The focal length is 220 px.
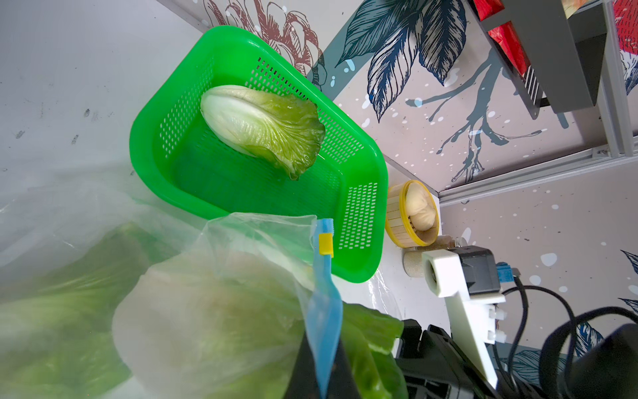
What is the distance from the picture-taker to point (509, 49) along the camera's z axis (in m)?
0.259

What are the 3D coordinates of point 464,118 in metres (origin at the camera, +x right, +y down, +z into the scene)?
(0.377, -0.184, 0.575)

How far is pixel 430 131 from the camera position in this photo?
624 mm

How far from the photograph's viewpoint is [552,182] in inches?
24.62

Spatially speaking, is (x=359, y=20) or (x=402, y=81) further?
(x=402, y=81)

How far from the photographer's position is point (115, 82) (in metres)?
0.298

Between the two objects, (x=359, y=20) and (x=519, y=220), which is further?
(x=519, y=220)

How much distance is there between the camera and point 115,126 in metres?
0.286

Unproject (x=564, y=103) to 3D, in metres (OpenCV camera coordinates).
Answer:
(0.327, -0.114, 0.295)

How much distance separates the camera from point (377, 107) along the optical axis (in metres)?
0.568

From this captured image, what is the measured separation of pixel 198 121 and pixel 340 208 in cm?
30.3

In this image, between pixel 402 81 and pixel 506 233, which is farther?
pixel 506 233

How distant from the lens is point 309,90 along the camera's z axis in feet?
1.262

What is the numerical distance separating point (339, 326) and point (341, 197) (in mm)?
421

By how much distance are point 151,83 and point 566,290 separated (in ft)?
3.111

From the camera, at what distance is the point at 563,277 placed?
551 millimetres

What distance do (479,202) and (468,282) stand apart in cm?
73.4

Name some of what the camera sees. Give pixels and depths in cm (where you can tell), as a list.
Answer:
- blue zip strip [324,321]: 8.5 cm
- green basket [149,138]: 22.4 cm
- yellow slider [325,245]
